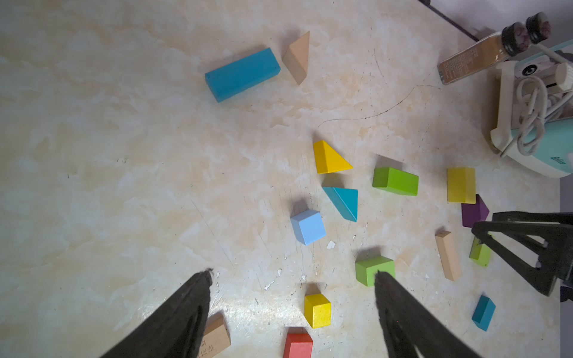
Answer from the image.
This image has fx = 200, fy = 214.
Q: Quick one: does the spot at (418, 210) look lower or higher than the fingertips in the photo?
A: Higher
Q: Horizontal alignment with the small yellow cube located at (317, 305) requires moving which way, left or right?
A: Right
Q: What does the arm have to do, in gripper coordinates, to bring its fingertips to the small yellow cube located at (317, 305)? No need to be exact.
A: Right by 4 cm, down by 16 cm, forward by 9 cm
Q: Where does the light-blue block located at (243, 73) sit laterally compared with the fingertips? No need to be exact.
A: Left by 5 cm
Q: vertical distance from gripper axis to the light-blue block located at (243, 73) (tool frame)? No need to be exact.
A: Up by 8 cm
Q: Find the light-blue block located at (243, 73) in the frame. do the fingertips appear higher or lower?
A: Lower
